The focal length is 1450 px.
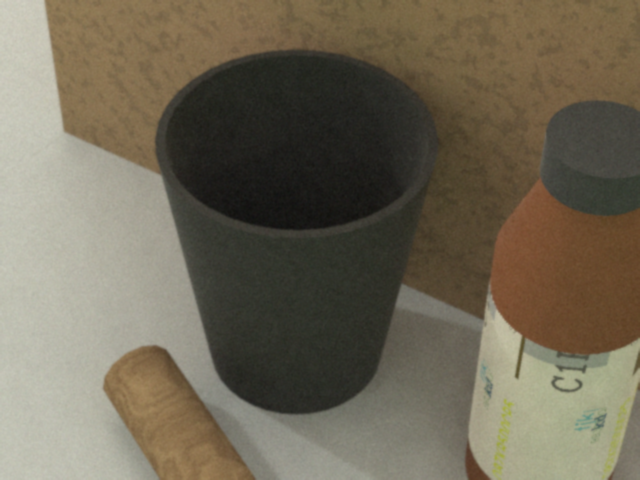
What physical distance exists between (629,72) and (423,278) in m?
0.13

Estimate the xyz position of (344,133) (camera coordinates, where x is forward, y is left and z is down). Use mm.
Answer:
(476, -8, -35)

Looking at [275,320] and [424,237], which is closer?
[275,320]

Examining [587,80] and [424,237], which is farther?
[424,237]

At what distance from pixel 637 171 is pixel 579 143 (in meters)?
0.02

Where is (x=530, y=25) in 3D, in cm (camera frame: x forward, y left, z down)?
(42.0, -6.1, -6.2)

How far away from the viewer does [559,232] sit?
37.6cm

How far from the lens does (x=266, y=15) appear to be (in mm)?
476

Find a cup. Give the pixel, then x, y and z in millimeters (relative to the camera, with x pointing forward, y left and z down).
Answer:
(296, 173), at (490, 8, -23)

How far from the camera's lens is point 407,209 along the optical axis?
1.373 ft

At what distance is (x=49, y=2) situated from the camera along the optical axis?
53.4 centimetres

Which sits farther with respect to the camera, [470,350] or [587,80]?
[470,350]

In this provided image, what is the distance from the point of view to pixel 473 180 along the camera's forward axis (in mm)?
472

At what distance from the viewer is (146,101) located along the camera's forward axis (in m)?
0.54

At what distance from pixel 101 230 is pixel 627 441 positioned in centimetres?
20.7

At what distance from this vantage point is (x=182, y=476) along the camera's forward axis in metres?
0.44

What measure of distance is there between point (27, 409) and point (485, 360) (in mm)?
159

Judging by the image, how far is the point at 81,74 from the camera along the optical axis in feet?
1.81
